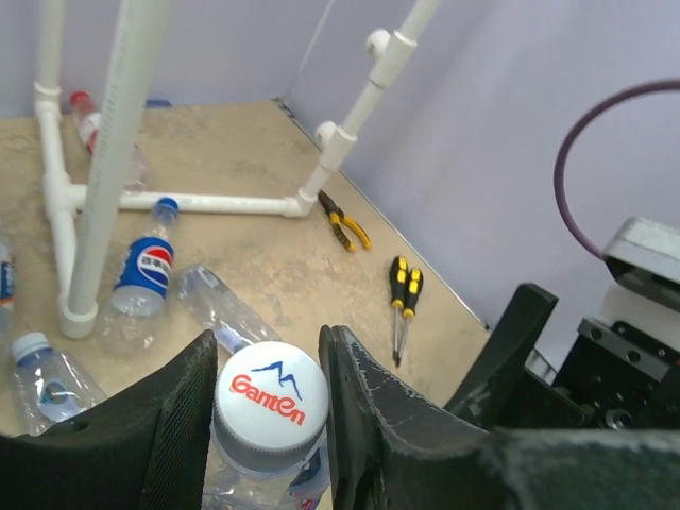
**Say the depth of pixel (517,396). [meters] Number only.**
0.267

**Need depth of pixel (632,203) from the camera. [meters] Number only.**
0.690

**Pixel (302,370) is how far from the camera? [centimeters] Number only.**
12.0

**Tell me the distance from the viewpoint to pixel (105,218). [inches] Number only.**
13.7

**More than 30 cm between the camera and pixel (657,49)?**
Yes.

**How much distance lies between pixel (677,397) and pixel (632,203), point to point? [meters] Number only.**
0.575

